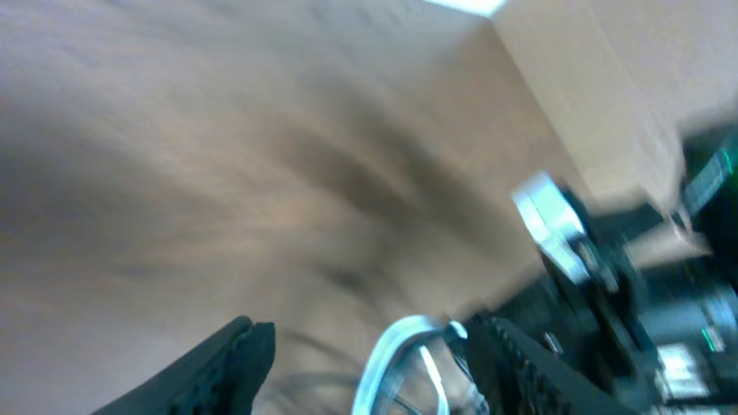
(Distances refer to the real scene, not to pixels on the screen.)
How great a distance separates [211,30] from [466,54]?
0.50 m

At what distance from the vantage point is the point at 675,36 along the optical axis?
65.5 cm

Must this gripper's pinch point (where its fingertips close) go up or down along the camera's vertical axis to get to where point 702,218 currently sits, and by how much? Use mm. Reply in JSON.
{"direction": "up", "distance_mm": 28}

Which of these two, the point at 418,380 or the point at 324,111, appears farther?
the point at 324,111

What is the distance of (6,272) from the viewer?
0.677 ft

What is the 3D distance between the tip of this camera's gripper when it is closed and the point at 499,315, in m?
0.15

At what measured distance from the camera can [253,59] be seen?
380mm

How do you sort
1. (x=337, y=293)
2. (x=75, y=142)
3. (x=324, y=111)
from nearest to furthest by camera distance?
(x=75, y=142) → (x=337, y=293) → (x=324, y=111)

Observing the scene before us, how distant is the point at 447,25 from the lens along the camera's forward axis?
716 millimetres

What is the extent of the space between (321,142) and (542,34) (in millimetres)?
657

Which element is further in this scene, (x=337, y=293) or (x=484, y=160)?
(x=484, y=160)

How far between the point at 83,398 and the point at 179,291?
2.95 inches

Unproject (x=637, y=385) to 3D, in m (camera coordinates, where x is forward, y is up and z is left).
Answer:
(0.194, -0.093, -0.139)

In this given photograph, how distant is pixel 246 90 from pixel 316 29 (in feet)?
0.53

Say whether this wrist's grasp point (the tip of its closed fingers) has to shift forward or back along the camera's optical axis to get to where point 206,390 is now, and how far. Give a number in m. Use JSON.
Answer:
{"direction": "back", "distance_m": 0.022}

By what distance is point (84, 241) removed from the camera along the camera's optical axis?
0.23 metres

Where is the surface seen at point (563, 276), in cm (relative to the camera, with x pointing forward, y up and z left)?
(21.2, -3.9, -10.9)

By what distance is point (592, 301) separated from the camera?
0.672ft

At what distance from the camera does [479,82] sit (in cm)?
69.3

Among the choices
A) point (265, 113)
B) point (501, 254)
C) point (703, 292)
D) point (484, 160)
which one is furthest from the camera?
point (484, 160)

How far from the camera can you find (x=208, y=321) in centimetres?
25.8

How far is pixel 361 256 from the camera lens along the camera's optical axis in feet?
1.19

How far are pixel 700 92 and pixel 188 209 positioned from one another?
834 millimetres

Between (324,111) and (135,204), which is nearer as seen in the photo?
(135,204)

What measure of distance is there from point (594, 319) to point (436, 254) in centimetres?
23.1

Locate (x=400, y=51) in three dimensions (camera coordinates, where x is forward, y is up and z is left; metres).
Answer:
(0.567, 0.237, -0.044)

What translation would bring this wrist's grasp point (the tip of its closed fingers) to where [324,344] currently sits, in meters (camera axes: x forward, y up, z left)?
(0.207, -0.077, 0.037)
